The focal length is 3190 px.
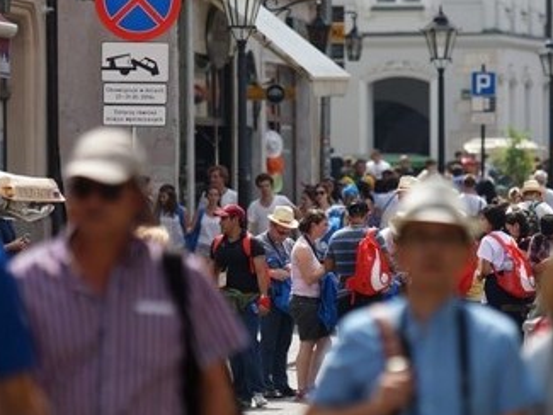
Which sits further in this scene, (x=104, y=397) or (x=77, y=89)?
(x=77, y=89)

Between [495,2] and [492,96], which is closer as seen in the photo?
[492,96]

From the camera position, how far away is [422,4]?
78.8 metres

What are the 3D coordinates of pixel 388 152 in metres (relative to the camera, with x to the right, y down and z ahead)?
(2.80, -1.38, 79.48)

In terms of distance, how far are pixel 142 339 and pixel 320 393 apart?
0.48m

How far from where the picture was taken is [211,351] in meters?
8.03

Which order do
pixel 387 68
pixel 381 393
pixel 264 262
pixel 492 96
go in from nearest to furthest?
pixel 381 393
pixel 264 262
pixel 492 96
pixel 387 68

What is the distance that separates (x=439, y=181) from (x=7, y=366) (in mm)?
1659

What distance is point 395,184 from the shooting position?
1650 inches

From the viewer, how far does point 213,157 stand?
154 ft

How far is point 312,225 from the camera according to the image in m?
26.5

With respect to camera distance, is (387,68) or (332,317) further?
(387,68)

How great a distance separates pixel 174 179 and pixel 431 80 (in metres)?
35.7

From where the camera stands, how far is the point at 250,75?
4767 cm

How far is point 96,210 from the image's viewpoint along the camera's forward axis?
25.7 feet

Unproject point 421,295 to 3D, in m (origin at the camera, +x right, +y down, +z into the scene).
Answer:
(0.35, 0.21, 7.79)

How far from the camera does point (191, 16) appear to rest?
1690 inches

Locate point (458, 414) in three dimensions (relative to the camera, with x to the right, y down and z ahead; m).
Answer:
(0.44, 0.50, 7.68)

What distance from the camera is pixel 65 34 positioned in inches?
1557

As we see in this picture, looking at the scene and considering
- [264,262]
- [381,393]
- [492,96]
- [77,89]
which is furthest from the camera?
[492,96]

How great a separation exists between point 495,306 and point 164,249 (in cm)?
1584

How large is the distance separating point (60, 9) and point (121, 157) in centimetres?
3171

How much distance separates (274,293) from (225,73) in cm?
2165
